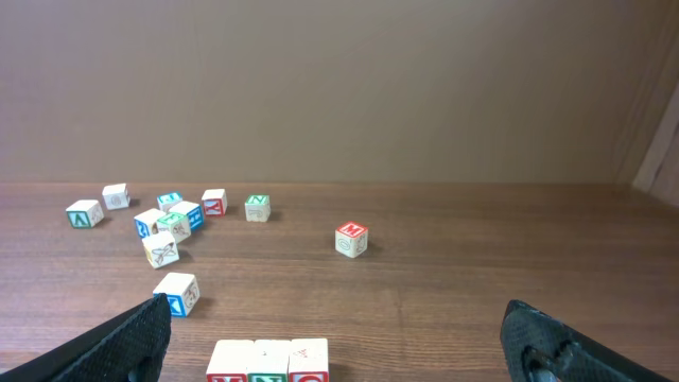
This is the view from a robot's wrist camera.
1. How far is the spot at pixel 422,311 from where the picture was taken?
It's about 13.7 inches away.
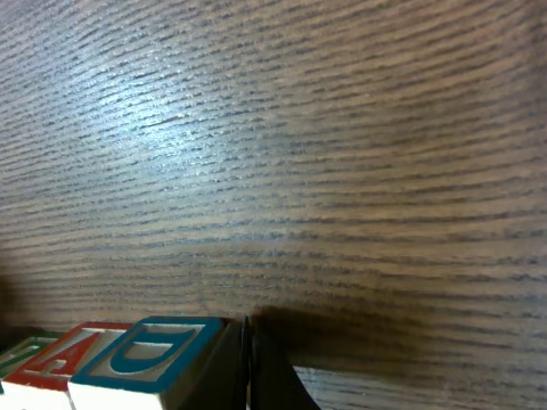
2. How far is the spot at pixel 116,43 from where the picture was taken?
It's about 3.4 inches away.
